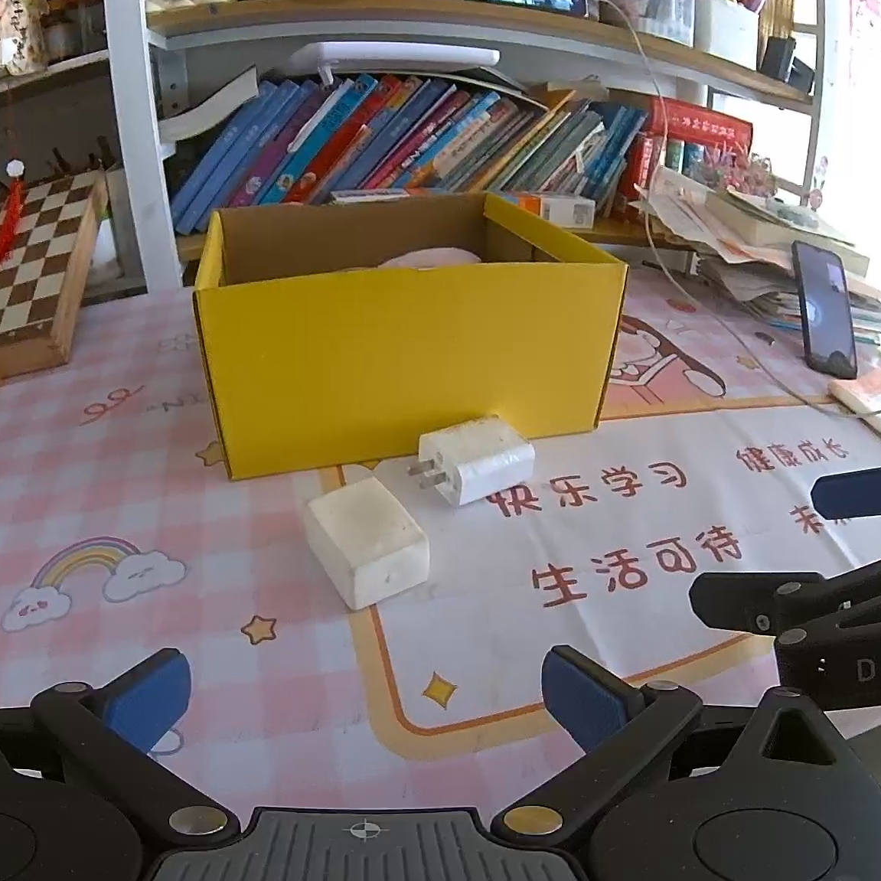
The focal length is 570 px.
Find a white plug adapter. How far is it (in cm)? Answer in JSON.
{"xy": [478, 460], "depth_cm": 29.6}
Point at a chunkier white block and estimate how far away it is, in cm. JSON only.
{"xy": [367, 541], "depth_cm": 25.0}
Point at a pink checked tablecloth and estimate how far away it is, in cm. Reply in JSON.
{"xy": [21, 508], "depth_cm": 31.8}
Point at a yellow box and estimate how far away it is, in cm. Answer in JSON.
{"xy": [405, 369], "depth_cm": 29.9}
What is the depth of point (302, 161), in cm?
59.3
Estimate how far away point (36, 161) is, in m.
0.642
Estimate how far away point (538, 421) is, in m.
0.342
